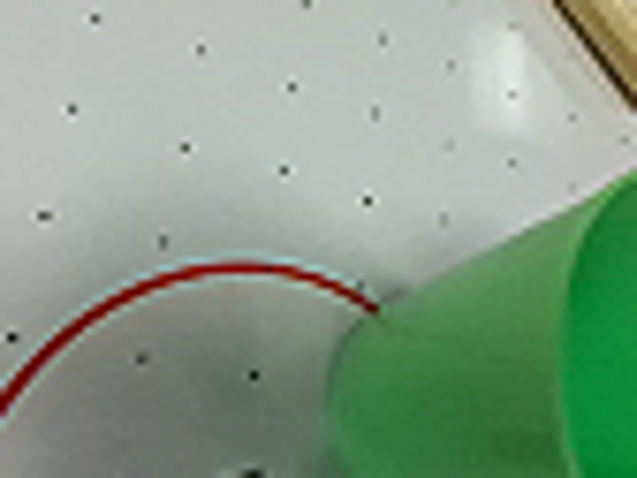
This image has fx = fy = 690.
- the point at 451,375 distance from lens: 112 millimeters
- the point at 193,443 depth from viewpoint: 153 millimeters
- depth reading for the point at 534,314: 94 millimeters
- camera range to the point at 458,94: 211 millimeters
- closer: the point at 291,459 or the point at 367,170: The point at 291,459
